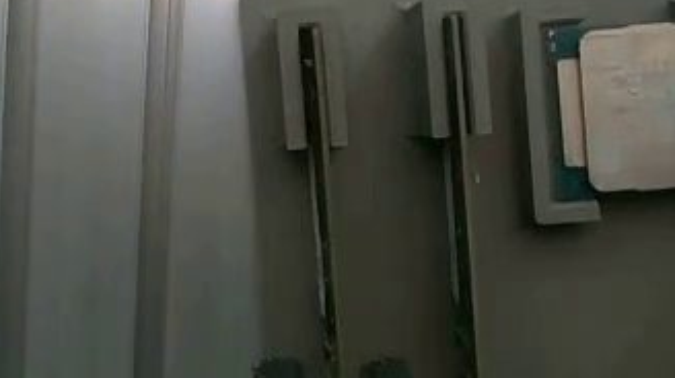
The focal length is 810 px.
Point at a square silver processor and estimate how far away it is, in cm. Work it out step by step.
Position in the image: (649, 91)
Edge pixels: (644, 26), (657, 190)
Size in pixels = √((657 - 644)² + (190 - 26)²) = 165 px
Physical size ≈ 4.3 cm
Distance = focal length · physical size / size in pixels = 810 · 4.3 / 165 = 21.1 cm
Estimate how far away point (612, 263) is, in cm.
22.5
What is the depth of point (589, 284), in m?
0.225
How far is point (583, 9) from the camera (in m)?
0.212
